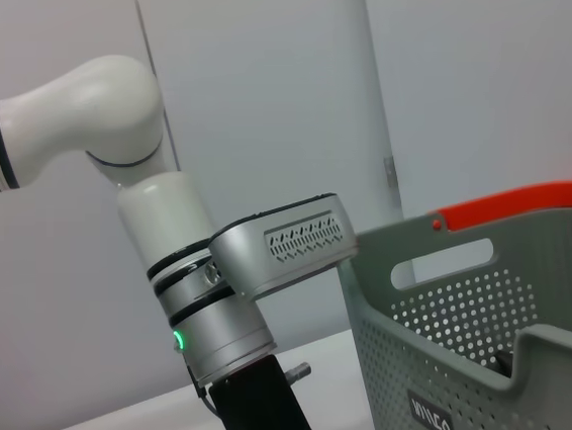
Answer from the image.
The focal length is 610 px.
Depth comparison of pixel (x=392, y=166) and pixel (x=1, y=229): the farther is pixel (x=392, y=166).
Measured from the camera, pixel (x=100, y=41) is 74.7 centimetres away.
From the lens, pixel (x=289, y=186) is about 83.9 centimetres away.
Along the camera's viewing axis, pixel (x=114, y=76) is 46.5 centimetres out.
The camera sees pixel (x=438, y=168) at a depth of 84.7 centimetres.
